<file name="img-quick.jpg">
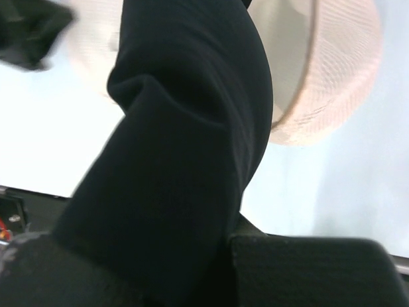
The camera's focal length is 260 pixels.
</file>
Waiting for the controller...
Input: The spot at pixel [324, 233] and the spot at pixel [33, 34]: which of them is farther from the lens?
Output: spot at pixel [324, 233]
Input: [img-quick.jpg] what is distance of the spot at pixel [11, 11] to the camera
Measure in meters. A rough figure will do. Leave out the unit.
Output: 0.22
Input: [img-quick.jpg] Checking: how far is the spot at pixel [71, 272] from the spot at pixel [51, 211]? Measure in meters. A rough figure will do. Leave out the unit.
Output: 0.48
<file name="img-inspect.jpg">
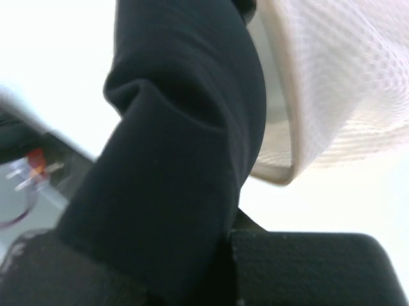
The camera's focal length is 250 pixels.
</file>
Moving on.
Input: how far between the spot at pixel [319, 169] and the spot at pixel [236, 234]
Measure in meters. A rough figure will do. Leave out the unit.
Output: 0.22
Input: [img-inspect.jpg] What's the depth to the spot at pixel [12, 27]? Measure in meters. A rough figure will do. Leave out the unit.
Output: 0.39
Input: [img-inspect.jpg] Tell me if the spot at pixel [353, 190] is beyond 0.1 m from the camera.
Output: yes
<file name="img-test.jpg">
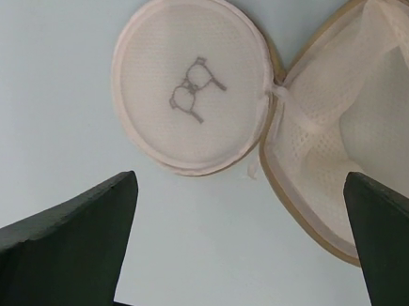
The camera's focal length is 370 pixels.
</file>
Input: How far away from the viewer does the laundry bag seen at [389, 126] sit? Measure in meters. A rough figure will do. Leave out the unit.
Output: 0.27
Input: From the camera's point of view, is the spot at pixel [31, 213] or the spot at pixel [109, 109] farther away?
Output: spot at pixel [31, 213]
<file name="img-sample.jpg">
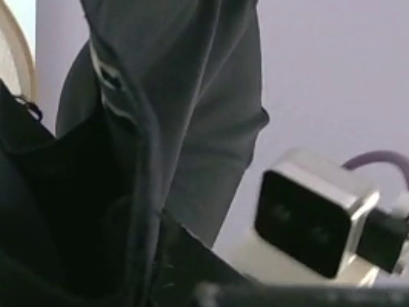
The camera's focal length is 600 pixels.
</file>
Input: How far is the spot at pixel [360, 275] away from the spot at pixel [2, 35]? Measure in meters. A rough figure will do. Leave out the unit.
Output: 0.29
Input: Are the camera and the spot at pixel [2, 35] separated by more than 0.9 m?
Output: no
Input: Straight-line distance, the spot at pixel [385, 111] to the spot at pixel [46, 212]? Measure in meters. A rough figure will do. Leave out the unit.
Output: 0.69
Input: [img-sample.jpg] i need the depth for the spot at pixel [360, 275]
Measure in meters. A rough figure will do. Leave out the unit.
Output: 0.26
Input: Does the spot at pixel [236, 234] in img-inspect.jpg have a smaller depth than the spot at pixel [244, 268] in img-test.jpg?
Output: yes
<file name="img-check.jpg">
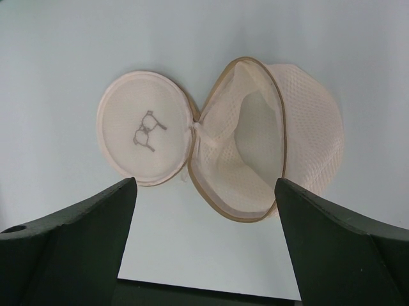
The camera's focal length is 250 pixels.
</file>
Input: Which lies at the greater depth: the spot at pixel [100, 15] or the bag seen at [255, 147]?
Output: spot at pixel [100, 15]
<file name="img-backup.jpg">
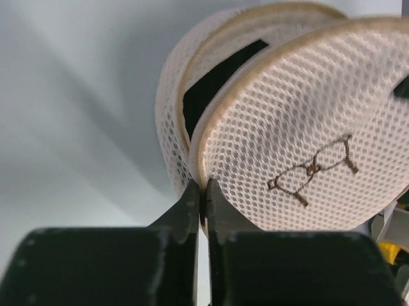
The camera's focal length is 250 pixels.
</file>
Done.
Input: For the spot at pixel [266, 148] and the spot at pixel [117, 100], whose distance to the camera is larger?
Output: spot at pixel [117, 100]
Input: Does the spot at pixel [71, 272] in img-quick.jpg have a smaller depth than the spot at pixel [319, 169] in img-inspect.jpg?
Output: yes
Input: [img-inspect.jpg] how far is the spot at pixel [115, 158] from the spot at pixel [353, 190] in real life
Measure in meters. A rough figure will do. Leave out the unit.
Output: 0.22
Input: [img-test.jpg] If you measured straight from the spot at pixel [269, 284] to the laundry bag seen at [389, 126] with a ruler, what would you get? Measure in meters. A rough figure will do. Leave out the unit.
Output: 0.18
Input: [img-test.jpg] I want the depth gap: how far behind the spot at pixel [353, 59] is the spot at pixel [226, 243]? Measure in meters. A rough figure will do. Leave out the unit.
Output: 0.14
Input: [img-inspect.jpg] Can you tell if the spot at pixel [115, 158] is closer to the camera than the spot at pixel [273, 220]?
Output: yes
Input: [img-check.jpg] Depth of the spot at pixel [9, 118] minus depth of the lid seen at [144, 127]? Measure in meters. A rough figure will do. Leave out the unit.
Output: 0.08
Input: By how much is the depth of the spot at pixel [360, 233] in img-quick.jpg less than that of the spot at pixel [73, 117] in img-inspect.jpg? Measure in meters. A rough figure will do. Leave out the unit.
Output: 0.07
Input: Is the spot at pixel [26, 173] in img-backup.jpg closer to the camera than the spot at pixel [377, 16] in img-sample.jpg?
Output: yes
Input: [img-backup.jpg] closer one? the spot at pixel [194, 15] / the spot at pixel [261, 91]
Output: spot at pixel [261, 91]
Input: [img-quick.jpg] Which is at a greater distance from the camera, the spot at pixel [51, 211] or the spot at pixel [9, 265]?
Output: spot at pixel [51, 211]
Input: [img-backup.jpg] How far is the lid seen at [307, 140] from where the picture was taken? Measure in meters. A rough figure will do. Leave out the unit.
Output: 0.14
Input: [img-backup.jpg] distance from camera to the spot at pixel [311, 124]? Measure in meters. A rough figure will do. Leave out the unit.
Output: 0.14
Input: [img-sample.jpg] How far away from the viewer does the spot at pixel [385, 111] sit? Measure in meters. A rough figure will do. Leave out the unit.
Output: 0.75
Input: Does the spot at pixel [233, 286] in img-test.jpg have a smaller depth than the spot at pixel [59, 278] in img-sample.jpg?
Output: no
